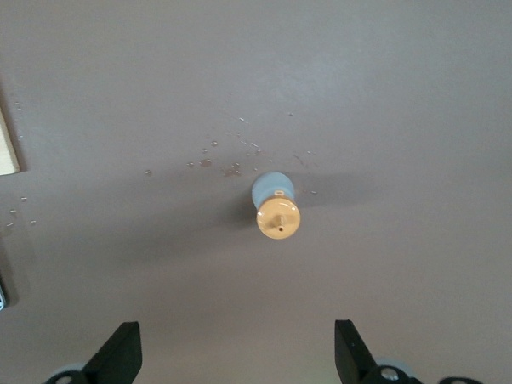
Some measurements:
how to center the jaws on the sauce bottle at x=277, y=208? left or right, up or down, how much 34mm right / 28mm up
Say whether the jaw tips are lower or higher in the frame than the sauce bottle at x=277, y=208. lower
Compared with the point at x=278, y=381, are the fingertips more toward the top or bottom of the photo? top
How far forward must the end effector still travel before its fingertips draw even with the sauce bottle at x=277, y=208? 242mm
